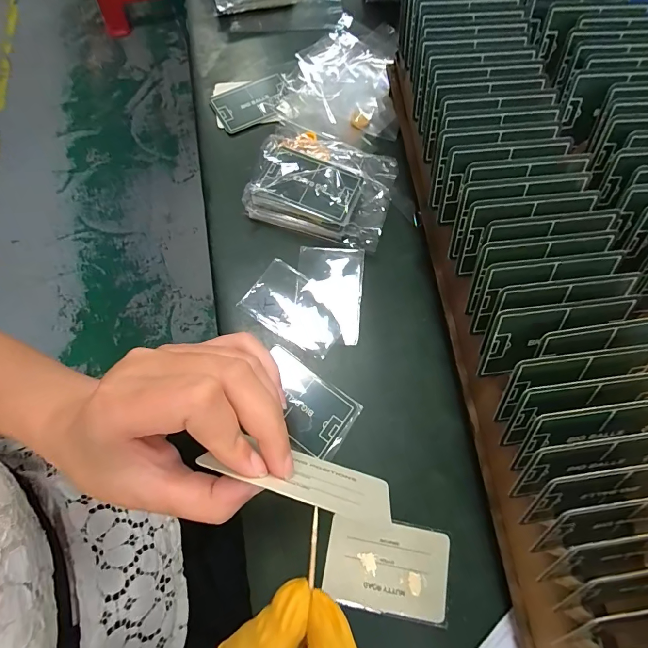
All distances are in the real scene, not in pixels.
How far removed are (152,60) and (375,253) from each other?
1.763 m

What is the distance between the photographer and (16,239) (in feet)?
3.850

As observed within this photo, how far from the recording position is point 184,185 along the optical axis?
1229 mm

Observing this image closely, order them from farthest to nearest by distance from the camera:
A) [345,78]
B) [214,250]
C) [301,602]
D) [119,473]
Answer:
1. [345,78]
2. [214,250]
3. [119,473]
4. [301,602]

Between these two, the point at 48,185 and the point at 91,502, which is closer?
the point at 91,502

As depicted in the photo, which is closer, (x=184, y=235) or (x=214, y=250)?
(x=214, y=250)

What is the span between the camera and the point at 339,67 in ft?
1.226

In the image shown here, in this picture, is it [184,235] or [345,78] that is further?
[184,235]

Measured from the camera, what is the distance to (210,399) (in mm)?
132

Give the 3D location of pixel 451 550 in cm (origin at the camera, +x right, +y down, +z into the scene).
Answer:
(9.1, 16.2, 25.6)

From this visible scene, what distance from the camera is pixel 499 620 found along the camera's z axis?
243 mm

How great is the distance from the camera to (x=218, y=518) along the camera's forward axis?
156 mm

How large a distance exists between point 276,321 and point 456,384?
0.156 m

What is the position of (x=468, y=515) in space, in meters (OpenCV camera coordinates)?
(0.106, 0.140, 0.260)

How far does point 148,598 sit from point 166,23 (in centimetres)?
199.2

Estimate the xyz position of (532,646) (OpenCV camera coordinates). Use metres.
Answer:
(0.129, 0.200, 0.221)

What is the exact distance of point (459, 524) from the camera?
0.848ft

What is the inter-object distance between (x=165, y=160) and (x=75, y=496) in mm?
1249

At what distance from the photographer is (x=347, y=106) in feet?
1.202

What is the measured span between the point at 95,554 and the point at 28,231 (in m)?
1.288

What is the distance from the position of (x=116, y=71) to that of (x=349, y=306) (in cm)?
168.6

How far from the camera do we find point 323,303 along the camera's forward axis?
0.313 metres

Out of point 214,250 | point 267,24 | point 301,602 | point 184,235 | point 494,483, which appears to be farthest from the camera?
point 184,235
